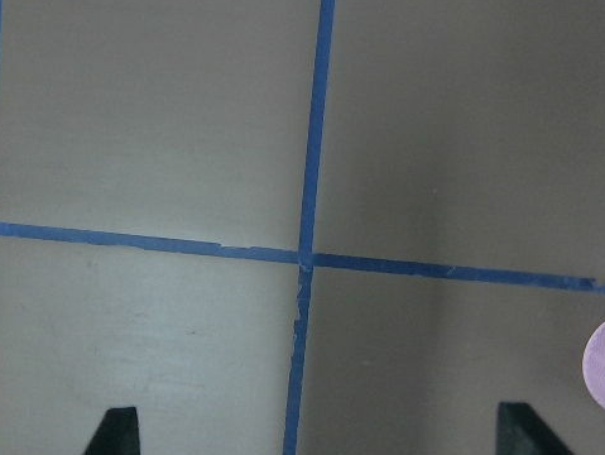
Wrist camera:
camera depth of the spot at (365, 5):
41.1 cm
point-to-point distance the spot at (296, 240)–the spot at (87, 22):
21.9 cm
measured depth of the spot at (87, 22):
41.1 cm
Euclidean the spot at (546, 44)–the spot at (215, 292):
29.3 cm
